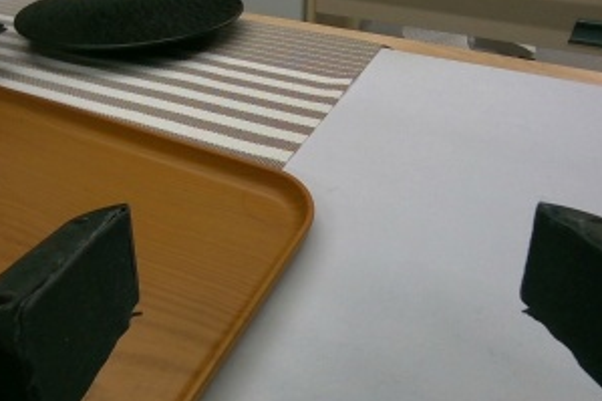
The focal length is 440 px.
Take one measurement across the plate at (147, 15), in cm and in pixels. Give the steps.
True span ≈ 20.2 cm
Edges: (14, 22), (241, 8)
Span in the image = √((241 - 14)² + (22 - 8)²) = 227 px
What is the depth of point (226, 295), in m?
0.177
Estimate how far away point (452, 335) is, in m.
0.168
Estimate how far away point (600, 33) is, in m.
1.172
